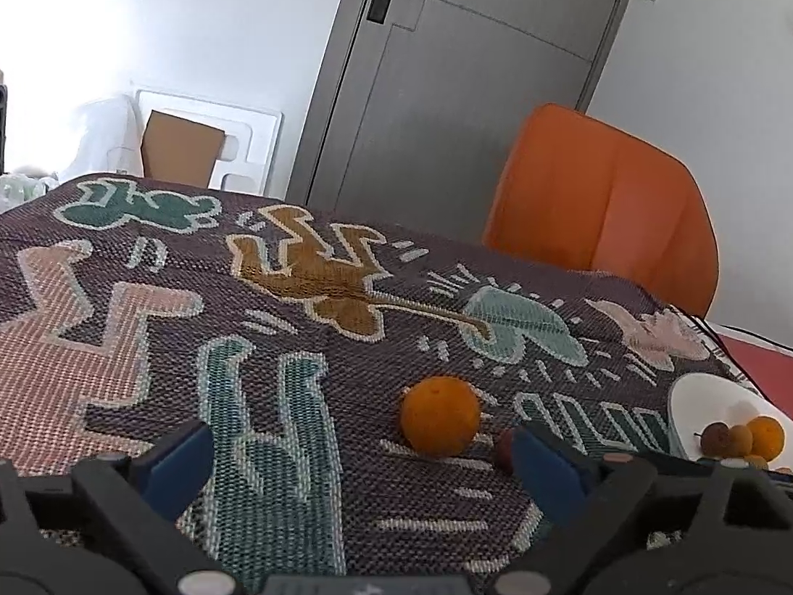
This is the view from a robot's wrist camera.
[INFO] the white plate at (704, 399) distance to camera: 0.351 m
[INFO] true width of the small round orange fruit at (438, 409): 0.040 m
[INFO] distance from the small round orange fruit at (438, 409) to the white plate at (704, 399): 0.243 m
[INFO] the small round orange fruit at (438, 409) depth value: 0.259 m
